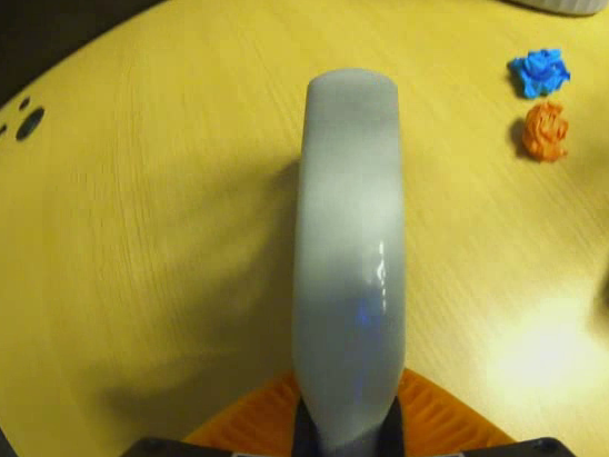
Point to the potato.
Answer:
no potato in view
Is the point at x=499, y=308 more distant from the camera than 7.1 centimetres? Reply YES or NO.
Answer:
YES
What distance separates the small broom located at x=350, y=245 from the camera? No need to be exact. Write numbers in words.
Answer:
eleven centimetres
